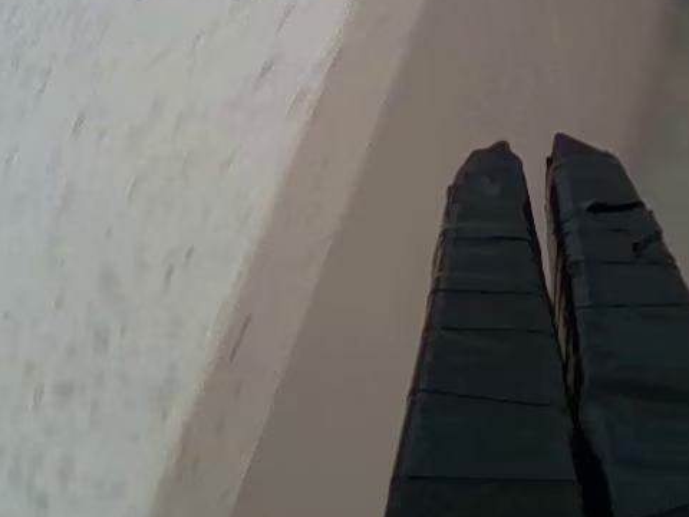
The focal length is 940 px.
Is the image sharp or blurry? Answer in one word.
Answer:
Blurry
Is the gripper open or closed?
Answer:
Nearly closed, with a narrow gap
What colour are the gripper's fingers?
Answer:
The gripper's fingers are black.
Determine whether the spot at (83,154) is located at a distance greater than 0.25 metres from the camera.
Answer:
no
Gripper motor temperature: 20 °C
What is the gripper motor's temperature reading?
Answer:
20 °C
